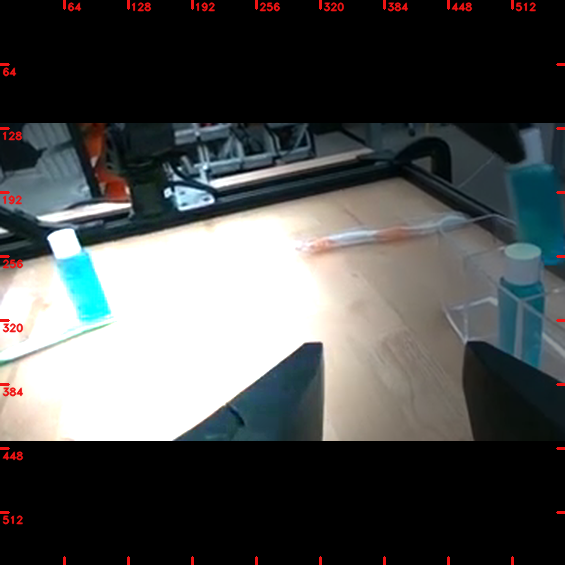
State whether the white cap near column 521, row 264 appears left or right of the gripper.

Right.

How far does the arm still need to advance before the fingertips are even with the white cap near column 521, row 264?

214 millimetres.

